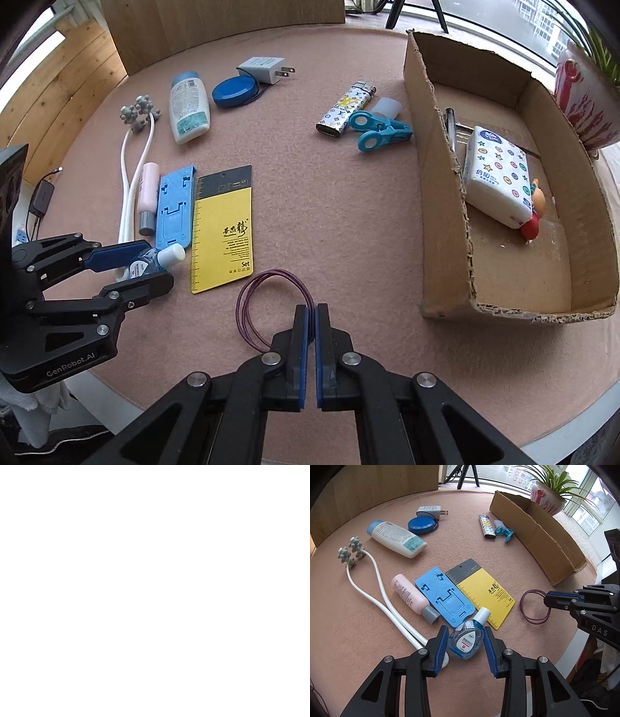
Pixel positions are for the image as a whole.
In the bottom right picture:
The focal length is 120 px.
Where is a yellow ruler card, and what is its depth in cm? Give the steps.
Pixel: (484, 595)
Opposite edges: (459, 564), (506, 616)
Size in the image = √((506 − 459)² + (616 − 564)²) = 70 px
Actual size ≈ 9.6 cm
Depth = focal length × actual size ÷ size in the image = 120 × 9.6 ÷ 70 = 16.5 cm
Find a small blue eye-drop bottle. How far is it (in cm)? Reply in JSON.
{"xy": [467, 639], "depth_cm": 10.8}
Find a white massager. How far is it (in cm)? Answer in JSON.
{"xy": [381, 585], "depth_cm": 12.6}
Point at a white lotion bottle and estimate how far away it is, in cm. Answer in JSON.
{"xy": [397, 539], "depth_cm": 13.9}
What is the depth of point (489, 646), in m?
0.087
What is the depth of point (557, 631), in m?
0.154
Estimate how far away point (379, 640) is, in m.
0.109
